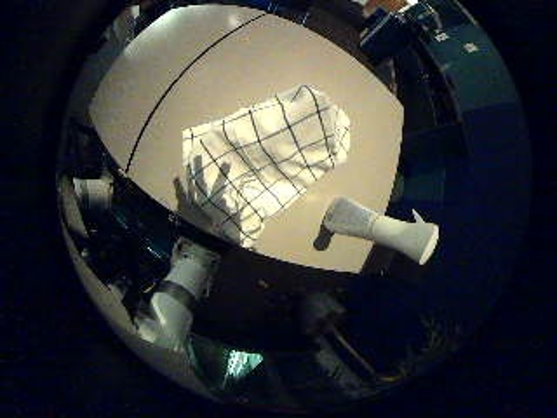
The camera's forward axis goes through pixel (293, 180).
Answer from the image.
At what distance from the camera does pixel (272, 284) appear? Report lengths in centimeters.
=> 109.5 centimeters
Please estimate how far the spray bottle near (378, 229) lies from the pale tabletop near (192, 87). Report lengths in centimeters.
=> 54.2 centimeters
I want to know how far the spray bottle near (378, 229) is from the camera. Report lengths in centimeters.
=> 19.2 centimeters
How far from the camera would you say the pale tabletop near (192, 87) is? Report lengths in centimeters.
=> 25.3 centimeters
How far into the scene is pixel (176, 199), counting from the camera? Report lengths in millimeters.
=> 239 millimeters
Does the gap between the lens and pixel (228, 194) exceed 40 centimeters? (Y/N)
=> N
